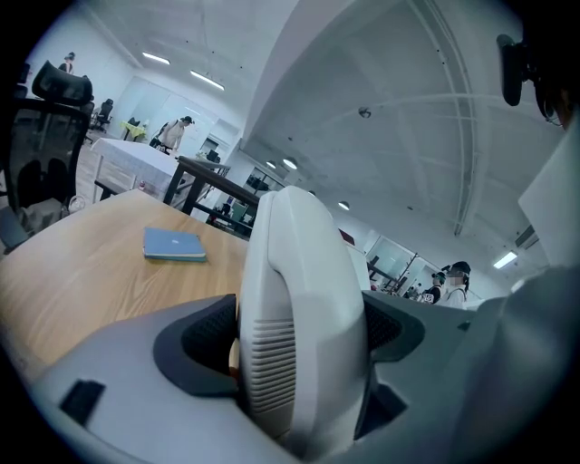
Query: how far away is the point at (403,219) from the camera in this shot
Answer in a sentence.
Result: Relative to the camera, the point at (403,219) sits at a depth of 412.6 cm.
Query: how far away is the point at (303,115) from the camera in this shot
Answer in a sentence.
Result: Relative to the camera, the point at (303,115) sits at a depth of 295.8 cm.
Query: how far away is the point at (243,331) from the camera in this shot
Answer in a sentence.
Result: Relative to the camera, the point at (243,331) sits at a depth of 6.9 cm.
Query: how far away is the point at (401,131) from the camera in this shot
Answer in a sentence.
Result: Relative to the camera, the point at (401,131) sits at a depth of 185.2 cm.
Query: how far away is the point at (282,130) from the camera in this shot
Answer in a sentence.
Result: Relative to the camera, the point at (282,130) sits at a depth of 403.6 cm.
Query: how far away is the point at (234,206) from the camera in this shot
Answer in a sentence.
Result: Relative to the camera, the point at (234,206) sits at a depth of 671.7 cm.
